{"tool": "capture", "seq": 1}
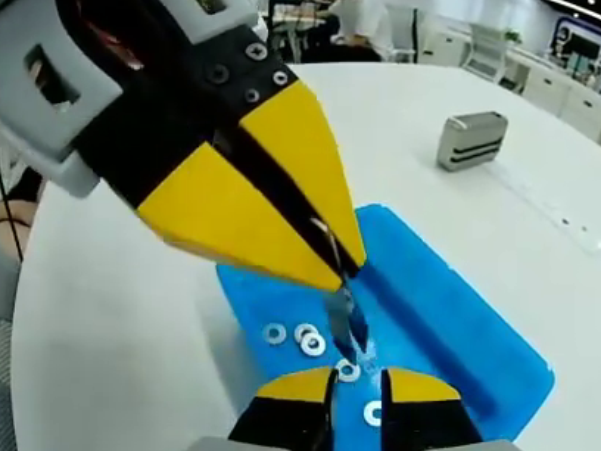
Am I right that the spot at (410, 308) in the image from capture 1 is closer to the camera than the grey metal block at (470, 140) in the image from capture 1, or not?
yes
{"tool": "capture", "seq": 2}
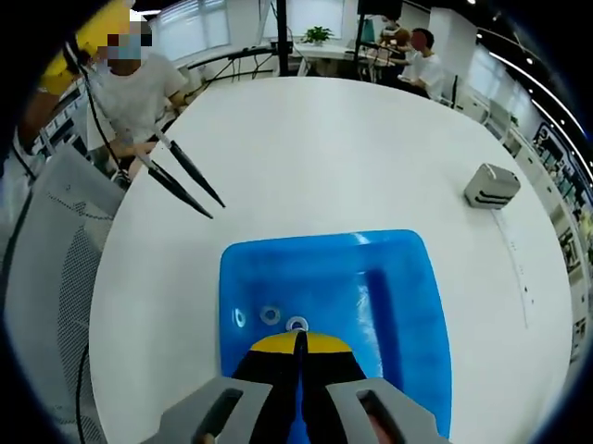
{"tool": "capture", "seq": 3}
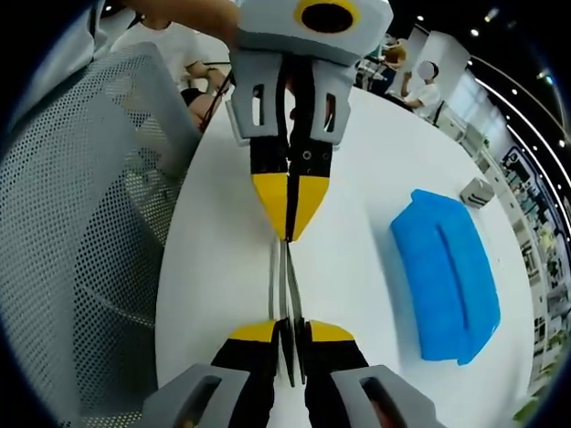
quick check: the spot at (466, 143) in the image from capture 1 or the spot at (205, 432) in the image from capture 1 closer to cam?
the spot at (205, 432) in the image from capture 1
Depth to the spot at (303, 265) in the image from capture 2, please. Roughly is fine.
Looks like 13 centimetres.
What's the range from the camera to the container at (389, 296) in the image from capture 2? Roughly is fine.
That's 13 centimetres.
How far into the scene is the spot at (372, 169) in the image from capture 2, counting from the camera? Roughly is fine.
Approximately 22 centimetres.
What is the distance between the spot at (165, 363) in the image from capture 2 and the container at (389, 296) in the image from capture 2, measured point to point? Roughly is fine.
Somewhere around 19 centimetres.
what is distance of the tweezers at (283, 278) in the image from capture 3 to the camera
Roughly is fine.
Looks like 14 centimetres.
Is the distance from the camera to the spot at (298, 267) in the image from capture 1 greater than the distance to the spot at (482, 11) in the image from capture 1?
no
